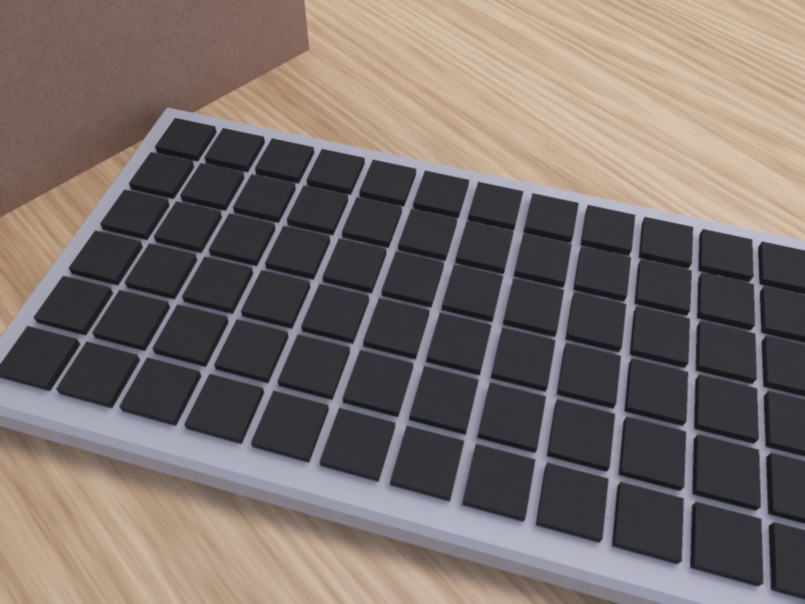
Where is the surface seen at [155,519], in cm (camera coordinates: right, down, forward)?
(-6.6, 5.9, 18.3)

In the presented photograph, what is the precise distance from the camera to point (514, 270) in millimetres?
217

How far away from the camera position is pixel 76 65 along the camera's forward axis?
22.9 centimetres

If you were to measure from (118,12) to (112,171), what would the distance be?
0.058 meters

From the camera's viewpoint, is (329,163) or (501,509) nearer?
(501,509)

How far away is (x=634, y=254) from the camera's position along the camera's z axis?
0.222 meters

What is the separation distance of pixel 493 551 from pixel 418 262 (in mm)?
89

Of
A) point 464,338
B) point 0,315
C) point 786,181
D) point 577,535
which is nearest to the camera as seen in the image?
point 577,535

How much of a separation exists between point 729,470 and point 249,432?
12.7cm

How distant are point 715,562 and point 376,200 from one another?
14.6 cm

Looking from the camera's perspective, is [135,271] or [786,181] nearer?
[135,271]

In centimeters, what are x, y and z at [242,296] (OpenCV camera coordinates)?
(-4.9, -0.2, 20.9)

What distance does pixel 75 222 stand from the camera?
24.2cm

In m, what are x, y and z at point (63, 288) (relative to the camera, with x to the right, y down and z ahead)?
(-0.102, -0.004, 0.205)

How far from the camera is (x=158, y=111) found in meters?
0.265

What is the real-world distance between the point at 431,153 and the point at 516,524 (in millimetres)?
150

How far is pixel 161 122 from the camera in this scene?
253mm

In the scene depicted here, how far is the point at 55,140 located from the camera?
0.240m

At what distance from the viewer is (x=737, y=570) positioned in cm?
16.2

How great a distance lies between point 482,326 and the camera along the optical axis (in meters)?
0.201

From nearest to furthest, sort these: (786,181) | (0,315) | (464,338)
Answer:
1. (464,338)
2. (0,315)
3. (786,181)

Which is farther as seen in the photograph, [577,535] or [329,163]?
[329,163]
